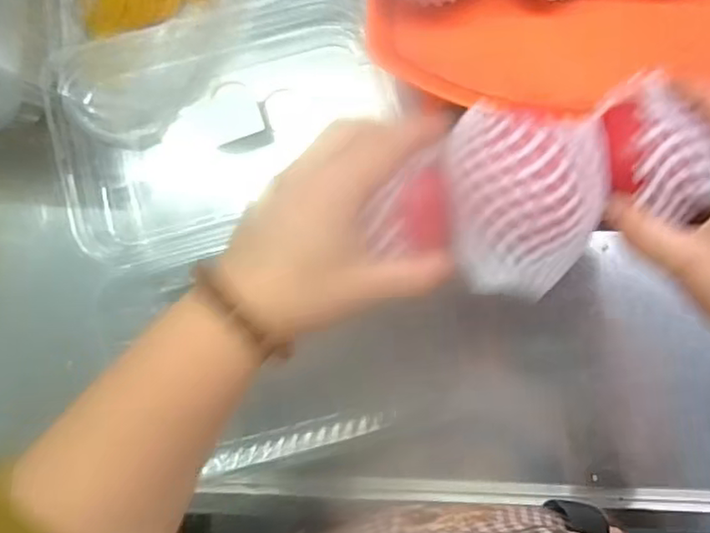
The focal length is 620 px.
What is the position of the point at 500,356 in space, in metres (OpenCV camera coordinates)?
(0.169, 0.102, 0.680)

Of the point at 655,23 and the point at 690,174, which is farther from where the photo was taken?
the point at 655,23

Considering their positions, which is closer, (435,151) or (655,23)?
(435,151)

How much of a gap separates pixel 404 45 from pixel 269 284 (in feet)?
0.69

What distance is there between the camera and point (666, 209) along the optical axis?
30.5 centimetres

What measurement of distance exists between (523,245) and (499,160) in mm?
43

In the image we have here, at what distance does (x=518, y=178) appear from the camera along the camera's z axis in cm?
28.3

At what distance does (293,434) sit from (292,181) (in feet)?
0.93

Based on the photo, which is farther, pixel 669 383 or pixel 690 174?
pixel 669 383

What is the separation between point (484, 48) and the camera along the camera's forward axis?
41.6 centimetres

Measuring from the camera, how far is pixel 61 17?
535 millimetres

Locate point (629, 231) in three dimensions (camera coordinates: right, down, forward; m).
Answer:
(0.145, -0.018, 0.305)

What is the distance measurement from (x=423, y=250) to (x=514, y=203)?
0.06 m

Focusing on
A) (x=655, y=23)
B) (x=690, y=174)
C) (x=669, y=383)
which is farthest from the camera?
(x=669, y=383)

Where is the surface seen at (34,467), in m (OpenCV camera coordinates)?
(-0.143, 0.092, 0.304)

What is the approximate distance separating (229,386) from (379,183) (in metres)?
0.12

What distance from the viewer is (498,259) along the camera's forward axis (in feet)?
0.98

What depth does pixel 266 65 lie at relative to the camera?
1.861 feet

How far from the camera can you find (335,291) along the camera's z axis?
30.4 centimetres

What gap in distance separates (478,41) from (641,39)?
4.44 inches

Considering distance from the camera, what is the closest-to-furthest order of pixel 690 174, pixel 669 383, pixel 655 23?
pixel 690 174
pixel 655 23
pixel 669 383

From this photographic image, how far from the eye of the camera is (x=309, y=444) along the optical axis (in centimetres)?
51.2

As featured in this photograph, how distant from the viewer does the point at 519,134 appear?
0.29m
